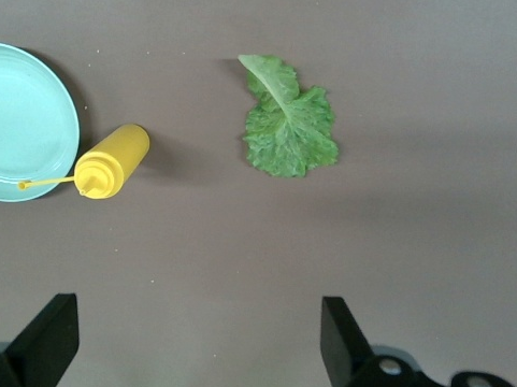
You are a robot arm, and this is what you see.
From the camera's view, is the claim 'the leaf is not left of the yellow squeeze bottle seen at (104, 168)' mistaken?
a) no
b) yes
a) no

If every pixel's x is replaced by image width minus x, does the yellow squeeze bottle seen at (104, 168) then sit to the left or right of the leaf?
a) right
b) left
a) right

